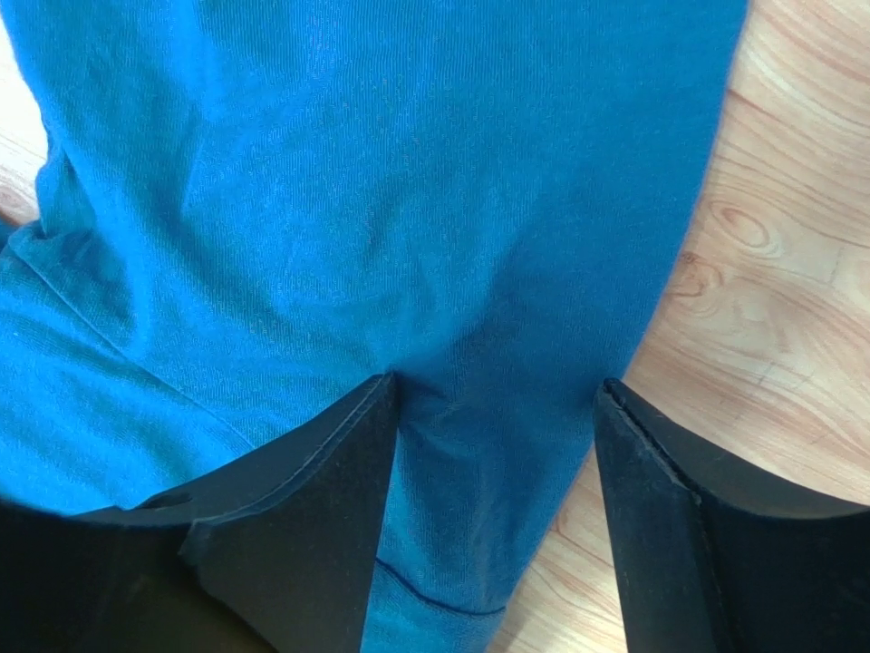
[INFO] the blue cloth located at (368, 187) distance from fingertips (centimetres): 6.0
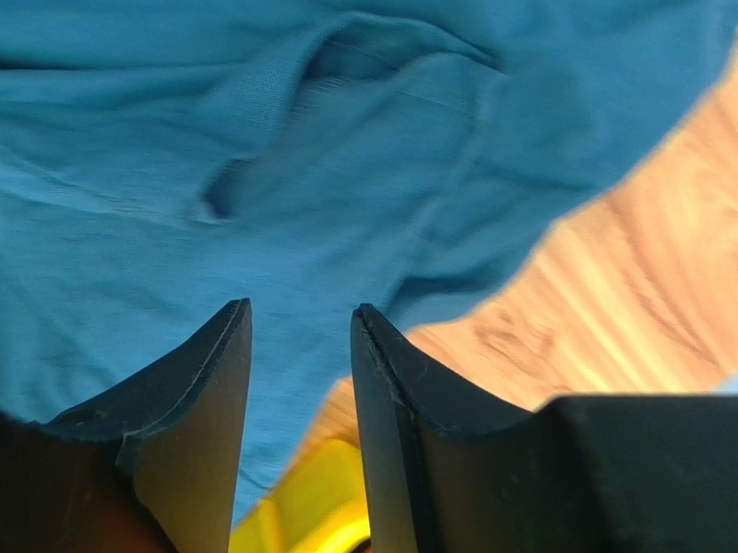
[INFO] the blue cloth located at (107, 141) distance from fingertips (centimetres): 9.7
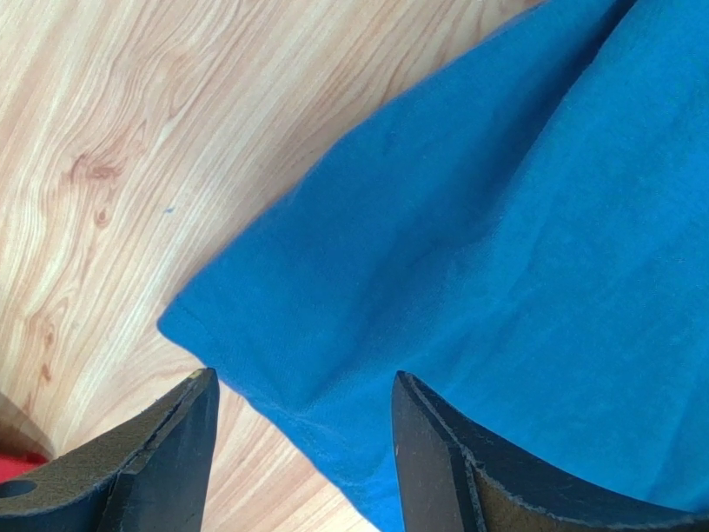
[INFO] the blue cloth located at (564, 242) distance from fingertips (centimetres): 9.6
